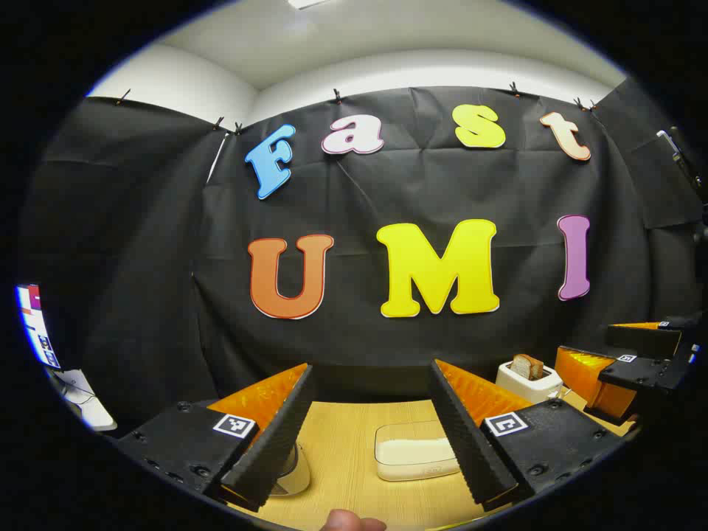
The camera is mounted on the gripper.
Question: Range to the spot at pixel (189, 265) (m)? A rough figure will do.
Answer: 0.79 m

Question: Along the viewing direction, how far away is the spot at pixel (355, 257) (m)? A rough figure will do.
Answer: 0.68 m

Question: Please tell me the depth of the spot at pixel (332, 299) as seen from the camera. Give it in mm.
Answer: 675 mm

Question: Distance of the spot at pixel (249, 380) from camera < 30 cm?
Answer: no

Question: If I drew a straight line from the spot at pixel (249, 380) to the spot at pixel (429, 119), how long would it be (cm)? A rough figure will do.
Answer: 125 cm

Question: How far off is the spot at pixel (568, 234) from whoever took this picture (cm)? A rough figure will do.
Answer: 46 cm

